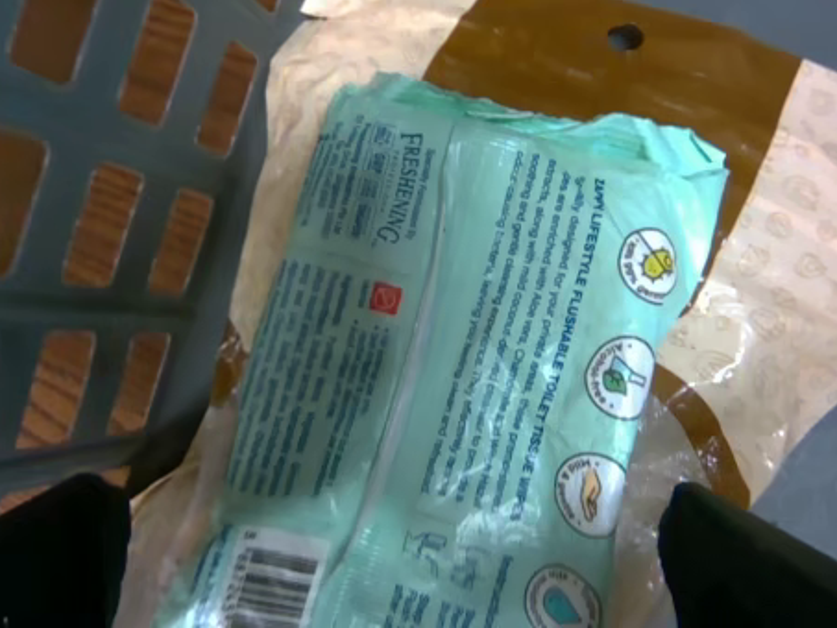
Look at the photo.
distance from fingertips to the barcode label at (278, 569) - 1 in.
